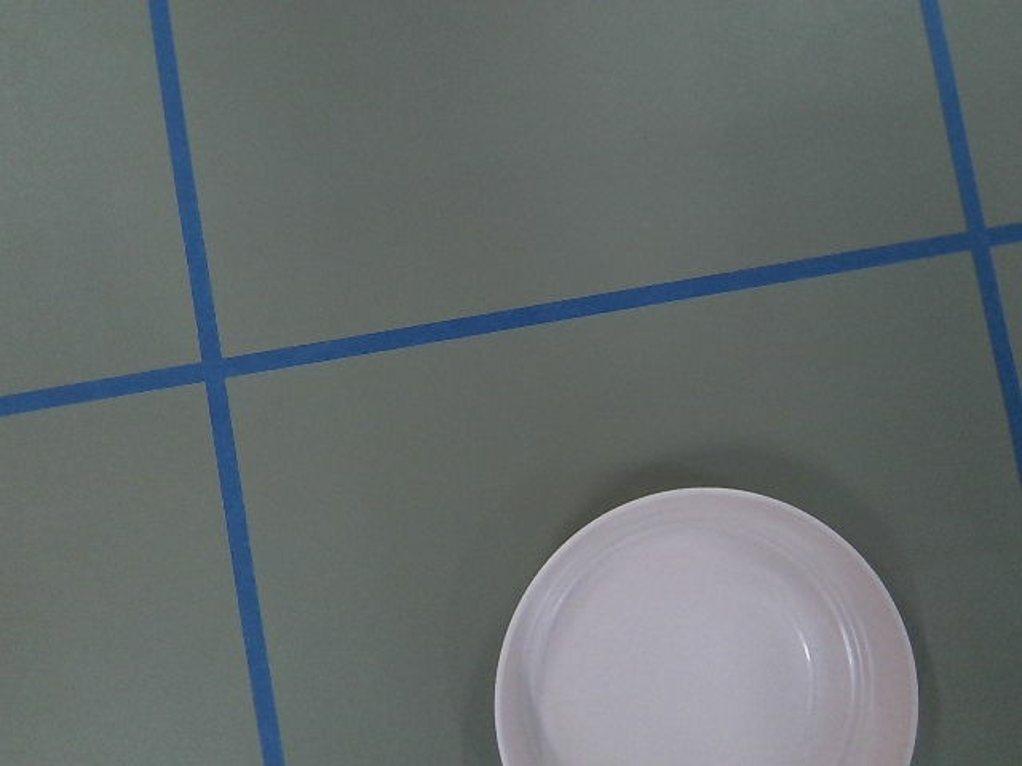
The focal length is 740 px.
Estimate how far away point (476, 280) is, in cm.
39.0
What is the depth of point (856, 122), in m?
0.396
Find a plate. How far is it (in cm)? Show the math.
Pixel: (705, 629)
Edges: (510, 627), (903, 627)
Span in pixels = 903 - 510 = 393 px
Physical span ≈ 19.1 cm
Distance from the camera = focal length · physical span / span in pixels = 740 · 19.1 / 393 = 36.0 cm
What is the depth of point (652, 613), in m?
0.379
